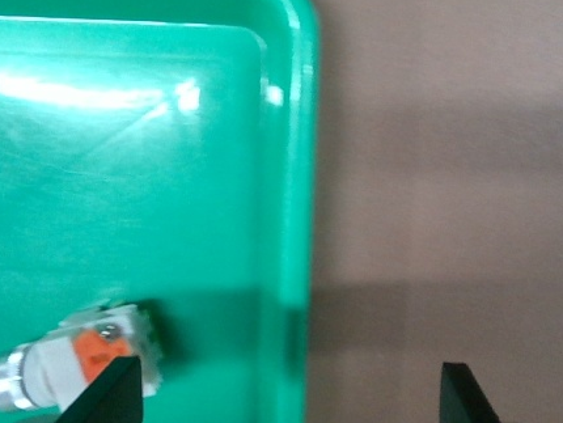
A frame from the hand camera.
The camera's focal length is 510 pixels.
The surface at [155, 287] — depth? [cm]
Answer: Somewhere near 22.9 cm.
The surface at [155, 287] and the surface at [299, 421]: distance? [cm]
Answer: Somewhere around 8.4 cm.
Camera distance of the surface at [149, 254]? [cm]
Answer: About 22.6 cm.
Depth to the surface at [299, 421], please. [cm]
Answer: It's about 21.0 cm away.
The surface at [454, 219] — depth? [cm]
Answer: 21.4 cm or so.
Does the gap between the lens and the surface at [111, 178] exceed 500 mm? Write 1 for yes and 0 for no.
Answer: 0
